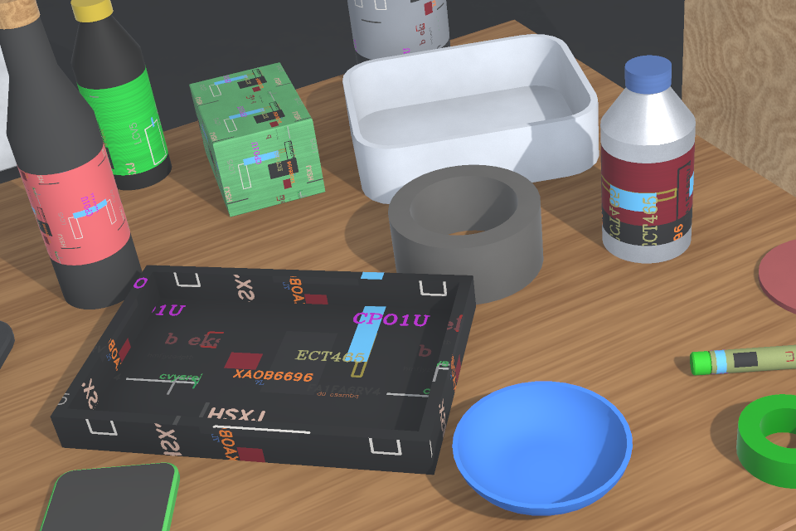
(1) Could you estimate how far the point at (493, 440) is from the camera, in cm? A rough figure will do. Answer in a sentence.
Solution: From the look of it, the point at (493, 440) is 68cm from the camera.
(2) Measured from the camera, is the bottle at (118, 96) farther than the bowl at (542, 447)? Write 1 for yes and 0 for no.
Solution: 1
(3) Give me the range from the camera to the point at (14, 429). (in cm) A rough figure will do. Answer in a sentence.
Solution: The point at (14, 429) has a depth from the camera of 75cm.
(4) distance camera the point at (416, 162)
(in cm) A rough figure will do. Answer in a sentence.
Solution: The depth at the point at (416, 162) is 89cm.
